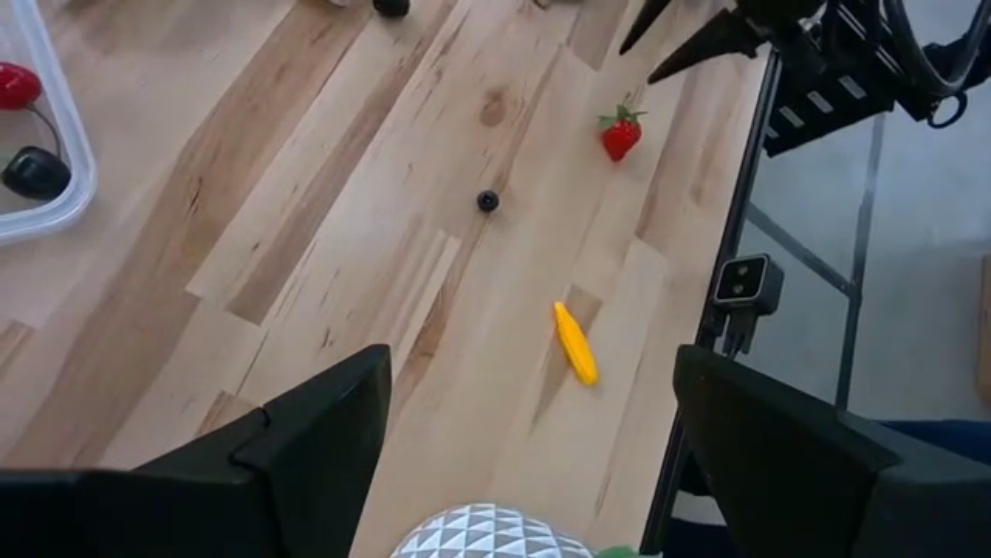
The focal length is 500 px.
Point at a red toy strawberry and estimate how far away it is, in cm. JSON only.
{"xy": [621, 126], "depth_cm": 42.6}
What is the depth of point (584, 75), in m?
0.447
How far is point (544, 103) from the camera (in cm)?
42.3
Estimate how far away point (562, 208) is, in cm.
41.4
